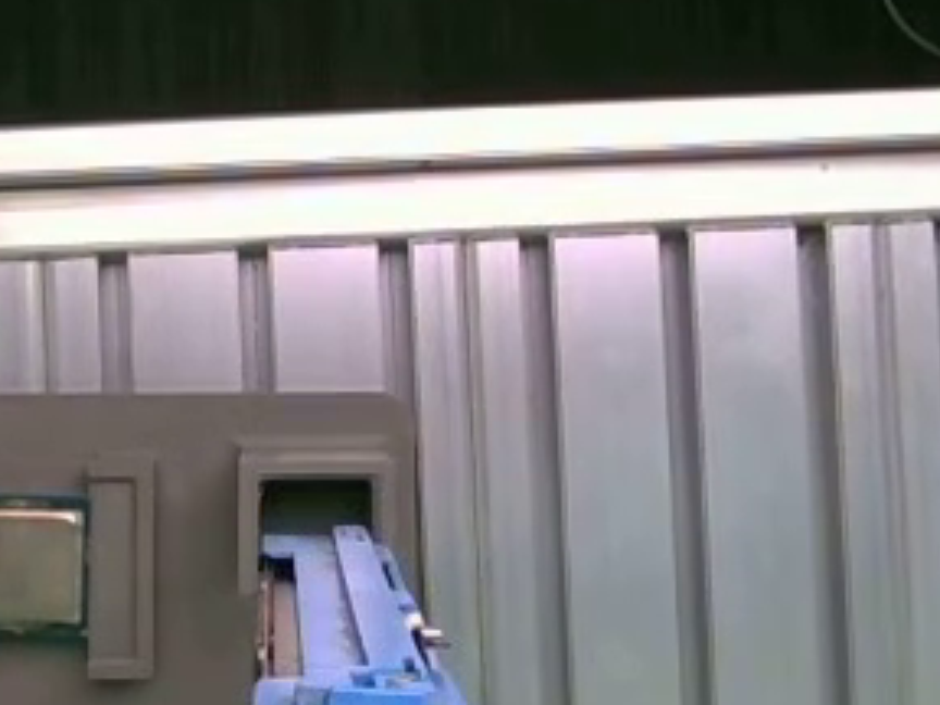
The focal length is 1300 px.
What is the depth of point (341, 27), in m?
1.19
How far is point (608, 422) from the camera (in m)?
0.36
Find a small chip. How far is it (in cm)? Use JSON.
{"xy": [17, 549], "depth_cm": 34.1}
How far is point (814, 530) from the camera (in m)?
0.36
